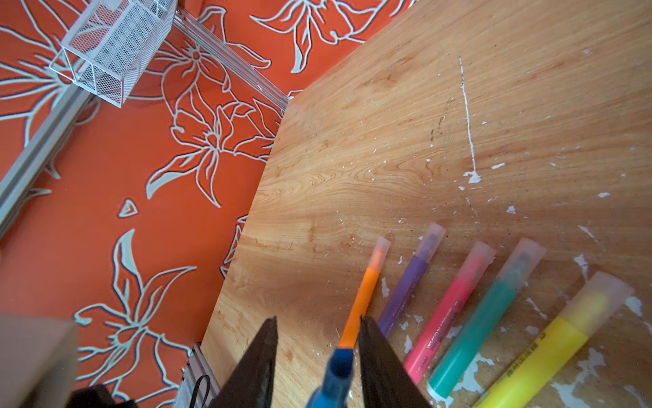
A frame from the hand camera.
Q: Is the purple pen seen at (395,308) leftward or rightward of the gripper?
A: Going by the photo, right.
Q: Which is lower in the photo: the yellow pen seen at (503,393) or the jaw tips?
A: In the photo, the yellow pen seen at (503,393) appears lower than the jaw tips.
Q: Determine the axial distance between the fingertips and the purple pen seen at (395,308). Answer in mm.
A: The purple pen seen at (395,308): 93 mm.
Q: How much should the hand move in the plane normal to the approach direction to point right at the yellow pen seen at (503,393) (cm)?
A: To line the gripper up with the yellow pen seen at (503,393) in its own frame, it should move 12.1 cm to the right and 8.5 cm down.
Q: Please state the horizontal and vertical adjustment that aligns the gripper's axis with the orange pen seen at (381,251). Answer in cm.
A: The in-plane displacement from the gripper axis to the orange pen seen at (381,251) amounts to 7.5 cm to the right and 8.2 cm down.
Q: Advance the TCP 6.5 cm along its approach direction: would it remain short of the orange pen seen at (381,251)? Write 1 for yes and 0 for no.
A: 1
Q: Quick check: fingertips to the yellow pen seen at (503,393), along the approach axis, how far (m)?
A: Roughly 0.016 m ahead of the tips.
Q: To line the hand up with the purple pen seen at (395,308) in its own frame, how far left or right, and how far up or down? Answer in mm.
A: In the gripper's own frame, pointing the fingers straight at the purple pen seen at (395,308) calls for a shift of 78 mm to the right and 105 mm down.
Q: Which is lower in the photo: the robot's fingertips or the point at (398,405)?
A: The point at (398,405) is lower in the photo.
